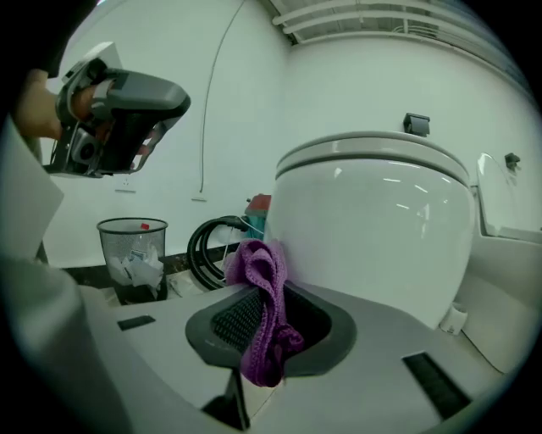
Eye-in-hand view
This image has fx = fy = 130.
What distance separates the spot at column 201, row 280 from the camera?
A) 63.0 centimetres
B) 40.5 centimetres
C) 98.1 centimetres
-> B
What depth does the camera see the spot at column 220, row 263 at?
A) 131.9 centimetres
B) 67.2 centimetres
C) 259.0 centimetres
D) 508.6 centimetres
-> B
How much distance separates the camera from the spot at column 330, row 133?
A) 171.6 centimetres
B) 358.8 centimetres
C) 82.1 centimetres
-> C
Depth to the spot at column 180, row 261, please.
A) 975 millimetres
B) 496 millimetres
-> B
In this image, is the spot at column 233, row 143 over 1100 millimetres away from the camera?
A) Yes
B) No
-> B
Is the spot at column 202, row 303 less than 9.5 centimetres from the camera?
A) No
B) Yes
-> B
